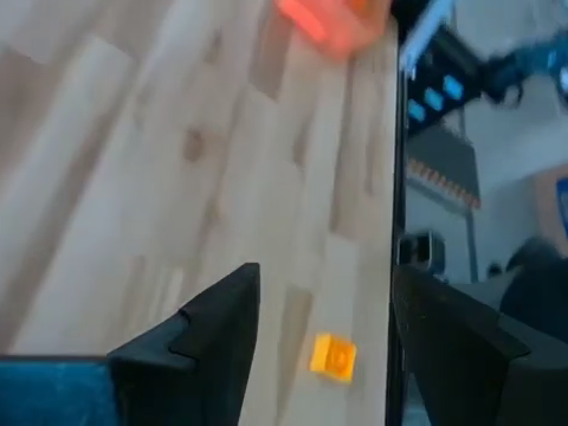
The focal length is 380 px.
- How wide does the orange-yellow block located at (334, 355) measure (cm)?
- 3.7 cm
